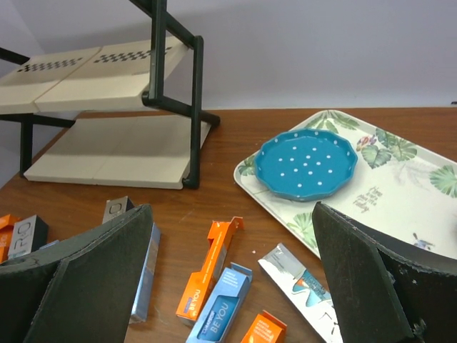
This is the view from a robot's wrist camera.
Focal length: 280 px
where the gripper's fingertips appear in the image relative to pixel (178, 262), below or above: Above.
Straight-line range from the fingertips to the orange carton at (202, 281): 299 millimetres.
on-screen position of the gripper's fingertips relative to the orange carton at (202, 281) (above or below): Above.
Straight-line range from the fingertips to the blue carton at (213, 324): 292 millimetres.
